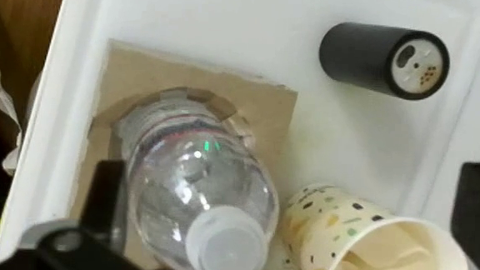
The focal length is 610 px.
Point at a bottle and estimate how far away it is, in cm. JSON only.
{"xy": [203, 206], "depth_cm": 23.6}
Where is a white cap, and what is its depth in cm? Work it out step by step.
Position in the image: (225, 243)
Edge pixels: (190, 228), (263, 265)
Size in the image = sqrt((263 - 190)**2 + (265 - 228)**2) = 82 px
Actual size ~ 2.9 cm
Distance from the camera = focal length * actual size / size in the image = 610 * 2.9 / 82 = 21.6 cm
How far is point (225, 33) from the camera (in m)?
0.407
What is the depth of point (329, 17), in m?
0.416
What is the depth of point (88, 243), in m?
0.115
